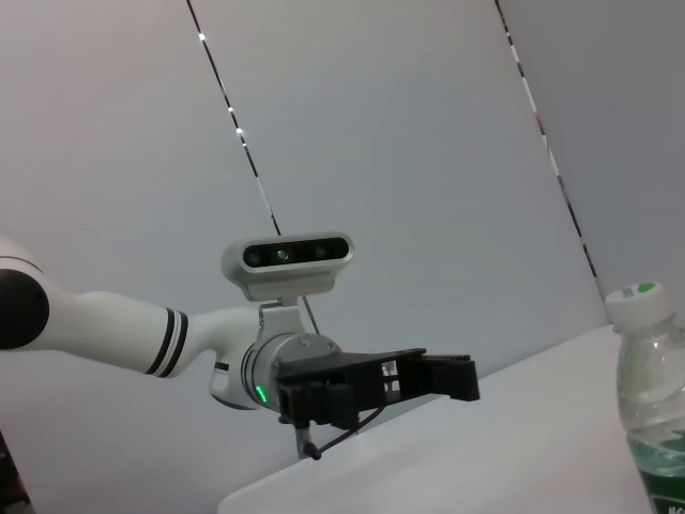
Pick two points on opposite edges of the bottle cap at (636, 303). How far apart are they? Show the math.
True size ≈ 2.4 cm
Endpoints: (631, 286), (645, 327)
Size in the image = √((645 − 631)² + (327 − 286)²) = 43 px
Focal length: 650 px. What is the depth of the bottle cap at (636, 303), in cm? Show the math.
Depth = focal length × true size / size in the image = 650 × 2.4 / 43 = 36.3 cm
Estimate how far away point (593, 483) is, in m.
0.531
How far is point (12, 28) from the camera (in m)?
0.789
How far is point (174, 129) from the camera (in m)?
0.828
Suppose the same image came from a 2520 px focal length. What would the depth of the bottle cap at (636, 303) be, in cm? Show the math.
Depth = focal length × true size / size in the image = 2520 × 2.4 / 43 = 140.7 cm
